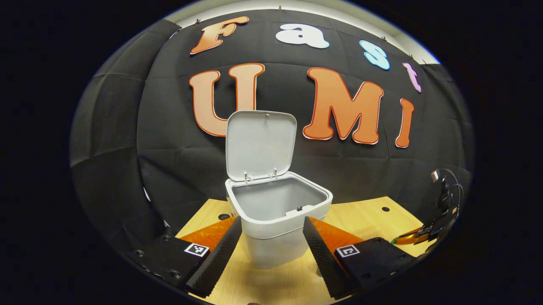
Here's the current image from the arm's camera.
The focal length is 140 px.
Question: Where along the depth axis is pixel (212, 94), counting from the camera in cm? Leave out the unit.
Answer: 48.2

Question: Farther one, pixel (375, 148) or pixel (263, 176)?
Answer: pixel (375, 148)

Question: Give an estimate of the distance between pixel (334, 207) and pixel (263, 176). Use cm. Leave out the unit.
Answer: 52.4

